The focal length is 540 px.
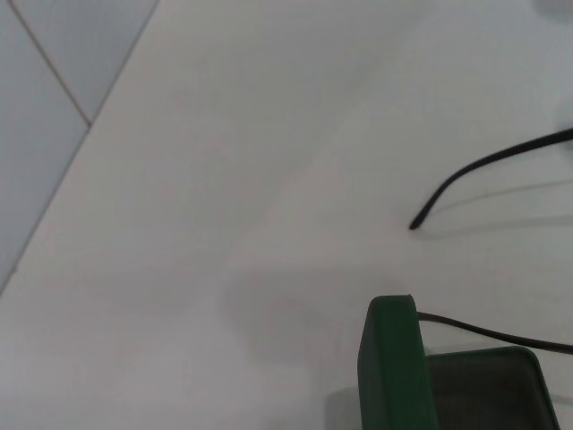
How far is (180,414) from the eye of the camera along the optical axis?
30.7 cm

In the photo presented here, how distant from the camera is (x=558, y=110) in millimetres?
375

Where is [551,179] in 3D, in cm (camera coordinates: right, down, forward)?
(17.2, -2.4, 34.9)

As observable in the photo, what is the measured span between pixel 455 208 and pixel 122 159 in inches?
10.13

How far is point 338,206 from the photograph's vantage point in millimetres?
365

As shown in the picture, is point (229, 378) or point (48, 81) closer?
point (229, 378)

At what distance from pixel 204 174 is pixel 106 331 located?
13.3 centimetres

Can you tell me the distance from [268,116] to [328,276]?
0.504ft

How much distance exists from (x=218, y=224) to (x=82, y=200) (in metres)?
0.117

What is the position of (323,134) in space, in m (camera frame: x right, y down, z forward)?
(0.032, -0.061, 0.405)

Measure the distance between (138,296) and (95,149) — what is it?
0.503 feet

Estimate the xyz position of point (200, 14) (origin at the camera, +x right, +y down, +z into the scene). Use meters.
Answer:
(-0.077, -0.195, 0.529)

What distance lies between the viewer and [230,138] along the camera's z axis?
1.395ft

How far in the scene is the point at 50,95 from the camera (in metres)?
0.409

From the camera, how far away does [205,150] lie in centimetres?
42.4

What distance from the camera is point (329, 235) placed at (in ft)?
1.164

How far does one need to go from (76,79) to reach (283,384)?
291 mm

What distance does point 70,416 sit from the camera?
321 mm

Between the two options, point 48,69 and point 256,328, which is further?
point 48,69

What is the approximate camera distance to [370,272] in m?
0.333

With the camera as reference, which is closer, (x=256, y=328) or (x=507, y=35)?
(x=256, y=328)
